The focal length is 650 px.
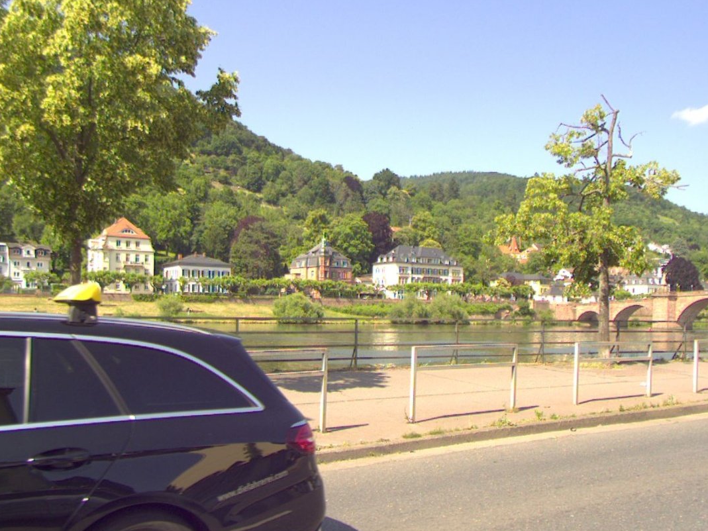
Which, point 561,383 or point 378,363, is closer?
point 561,383

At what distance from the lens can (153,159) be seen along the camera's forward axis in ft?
36.1

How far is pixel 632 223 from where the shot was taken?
54.5 ft

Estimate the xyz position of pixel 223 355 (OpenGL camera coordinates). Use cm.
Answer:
(-64, -42, -313)

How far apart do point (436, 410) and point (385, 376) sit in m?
3.07

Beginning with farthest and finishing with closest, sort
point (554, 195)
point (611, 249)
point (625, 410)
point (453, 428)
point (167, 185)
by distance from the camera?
point (554, 195) > point (611, 249) > point (167, 185) > point (625, 410) > point (453, 428)

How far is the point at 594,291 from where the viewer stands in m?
16.4

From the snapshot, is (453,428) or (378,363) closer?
(453,428)

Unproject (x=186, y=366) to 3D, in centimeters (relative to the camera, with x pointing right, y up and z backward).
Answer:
(-82, -47, -310)

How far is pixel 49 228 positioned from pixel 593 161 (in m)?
12.4

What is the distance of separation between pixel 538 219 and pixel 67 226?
13.0 metres

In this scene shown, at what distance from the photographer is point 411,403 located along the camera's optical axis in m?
9.44

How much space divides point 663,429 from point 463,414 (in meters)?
2.66

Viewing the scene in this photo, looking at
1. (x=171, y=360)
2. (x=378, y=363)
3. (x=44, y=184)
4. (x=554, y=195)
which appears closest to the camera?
(x=171, y=360)

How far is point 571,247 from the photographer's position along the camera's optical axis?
668 inches

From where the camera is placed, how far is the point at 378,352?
1407 centimetres

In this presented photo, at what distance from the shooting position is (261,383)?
10.5 feet

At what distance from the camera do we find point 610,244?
52.8ft

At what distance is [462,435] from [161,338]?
561 centimetres

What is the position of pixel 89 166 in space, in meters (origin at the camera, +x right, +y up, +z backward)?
(-3.62, 1.30, -8.74)

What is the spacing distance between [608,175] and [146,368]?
616 inches

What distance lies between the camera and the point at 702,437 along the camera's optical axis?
8207 millimetres

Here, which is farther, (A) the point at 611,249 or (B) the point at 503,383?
(A) the point at 611,249
